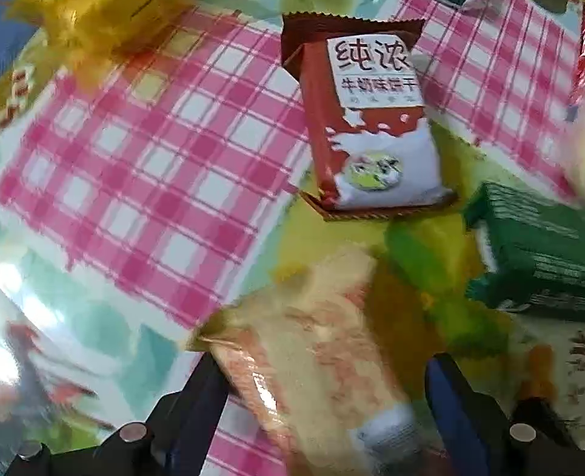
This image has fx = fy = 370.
Between the tan wafer pack seen at (332, 393) and the spot at pixel (442, 228), which is further from where the shot was taken?

spot at pixel (442, 228)

In this picture, how far from the camera is the spot at pixel (6, 339)? [inches] Digits only.

4.7

depth from camera for the spot at pixel (556, 196)
[inches] Digits only.

5.7

Is the spot at pixel (256, 248) less than 2 inches out from the lens? Return a boolean.

false

Estimate how far from the lens the spot at pixel (168, 231) is. [inches] Digits only.

5.2

